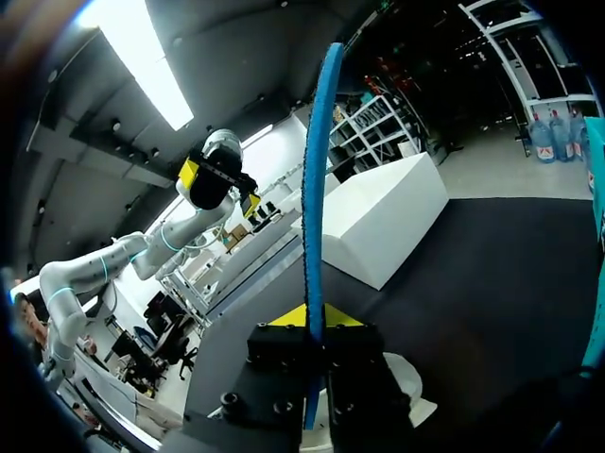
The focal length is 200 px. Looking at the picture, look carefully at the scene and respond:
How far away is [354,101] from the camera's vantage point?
3.03 m

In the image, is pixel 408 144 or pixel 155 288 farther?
pixel 155 288

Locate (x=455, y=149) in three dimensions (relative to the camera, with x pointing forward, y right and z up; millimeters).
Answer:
(2527, 2318, 1391)

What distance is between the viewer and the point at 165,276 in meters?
1.42

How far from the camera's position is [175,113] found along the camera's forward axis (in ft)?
4.72

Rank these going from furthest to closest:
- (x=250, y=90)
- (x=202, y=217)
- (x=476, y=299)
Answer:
(x=250, y=90) > (x=202, y=217) > (x=476, y=299)

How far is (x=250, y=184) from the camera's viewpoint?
31.3 cm

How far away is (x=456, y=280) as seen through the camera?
252mm

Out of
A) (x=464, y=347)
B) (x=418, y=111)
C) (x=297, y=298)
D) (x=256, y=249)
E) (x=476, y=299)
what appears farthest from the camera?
(x=418, y=111)

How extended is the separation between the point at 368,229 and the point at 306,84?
15.367 ft

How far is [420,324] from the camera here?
0.24m

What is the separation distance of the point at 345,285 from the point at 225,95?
4283 mm

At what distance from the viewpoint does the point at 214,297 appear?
1.23 meters

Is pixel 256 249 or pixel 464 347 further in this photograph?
pixel 256 249

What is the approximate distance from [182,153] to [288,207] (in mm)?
3534

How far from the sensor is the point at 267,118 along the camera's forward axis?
14.226ft

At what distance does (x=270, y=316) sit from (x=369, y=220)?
412 mm

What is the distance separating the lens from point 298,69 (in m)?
3.22

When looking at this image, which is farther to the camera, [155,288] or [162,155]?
[155,288]

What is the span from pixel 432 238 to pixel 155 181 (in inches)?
180.41

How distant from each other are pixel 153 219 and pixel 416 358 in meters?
5.52

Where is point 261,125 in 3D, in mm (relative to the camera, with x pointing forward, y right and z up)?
(4318, -1384, 2659)

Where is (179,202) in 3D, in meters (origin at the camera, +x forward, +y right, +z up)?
(3.880, -3.284, 0.715)
